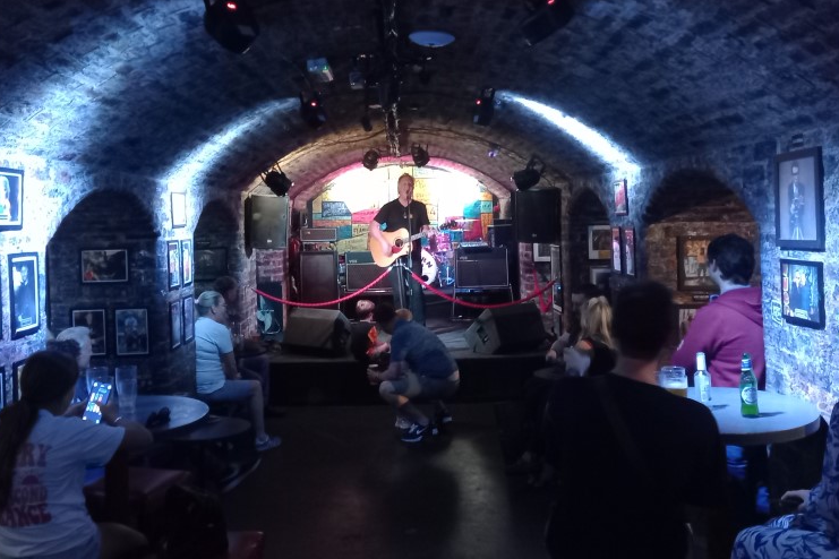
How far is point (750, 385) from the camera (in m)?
3.58
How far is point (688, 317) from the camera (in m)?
7.20
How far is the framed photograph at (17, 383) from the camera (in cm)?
457.0
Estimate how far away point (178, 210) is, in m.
7.29
